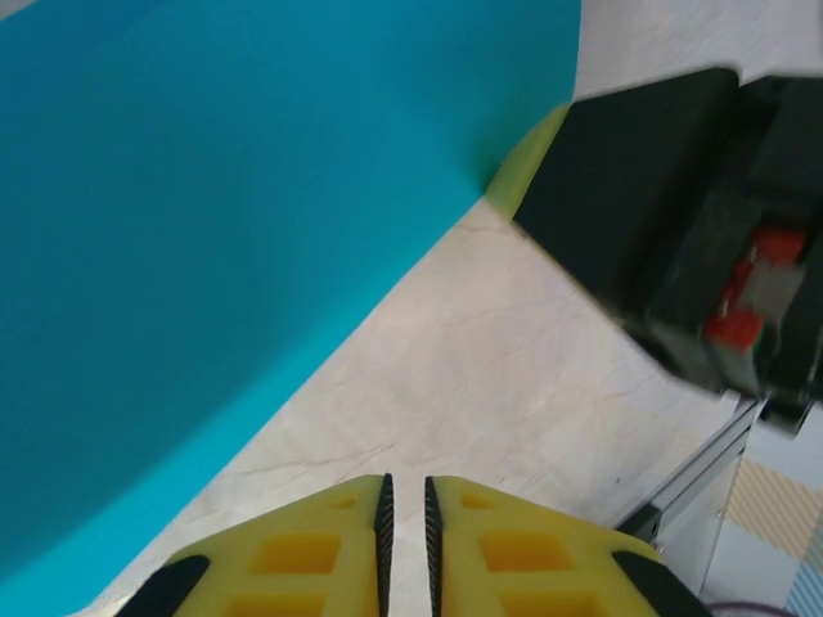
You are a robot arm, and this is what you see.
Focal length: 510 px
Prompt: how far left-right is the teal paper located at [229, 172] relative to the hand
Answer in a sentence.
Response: My estimate is 4.1 centimeters left.

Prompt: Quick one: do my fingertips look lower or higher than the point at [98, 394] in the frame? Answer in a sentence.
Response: In the frame, the fingertips appear lower than the point at [98, 394].

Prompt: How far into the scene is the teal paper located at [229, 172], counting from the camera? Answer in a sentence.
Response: It's about 11.7 centimeters away.

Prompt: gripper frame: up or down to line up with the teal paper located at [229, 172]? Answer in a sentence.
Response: Move up.

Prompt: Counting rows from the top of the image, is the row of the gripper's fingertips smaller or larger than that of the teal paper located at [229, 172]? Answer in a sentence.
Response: The row number is larger for the gripper's fingertips.

